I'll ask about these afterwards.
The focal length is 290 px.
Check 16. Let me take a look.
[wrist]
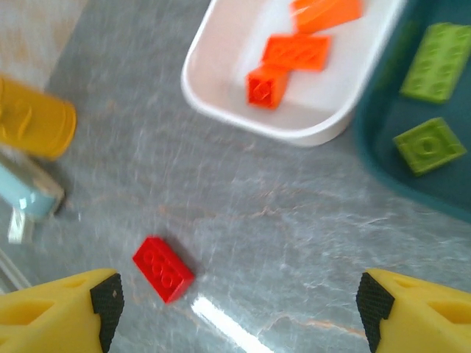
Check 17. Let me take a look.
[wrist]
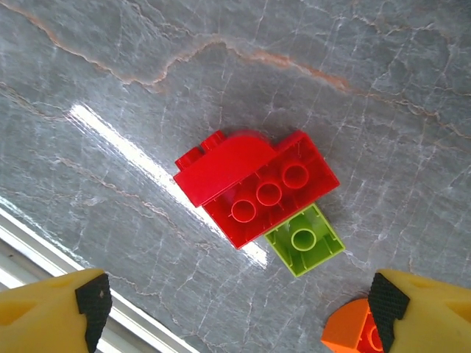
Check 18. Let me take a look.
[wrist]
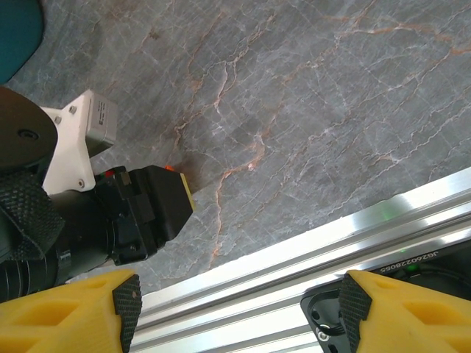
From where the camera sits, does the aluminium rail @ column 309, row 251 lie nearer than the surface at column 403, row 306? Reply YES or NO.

NO.

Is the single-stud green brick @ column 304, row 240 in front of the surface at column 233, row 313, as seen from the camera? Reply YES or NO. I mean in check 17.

YES.

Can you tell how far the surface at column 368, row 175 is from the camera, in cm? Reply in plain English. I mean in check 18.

It's about 23.1 centimetres away.

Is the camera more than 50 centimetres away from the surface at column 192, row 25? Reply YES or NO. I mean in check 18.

NO.

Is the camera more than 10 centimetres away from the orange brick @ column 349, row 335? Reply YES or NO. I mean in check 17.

YES.

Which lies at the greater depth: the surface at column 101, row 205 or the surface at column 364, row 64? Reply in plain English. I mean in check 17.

The surface at column 101, row 205 is the farther one.

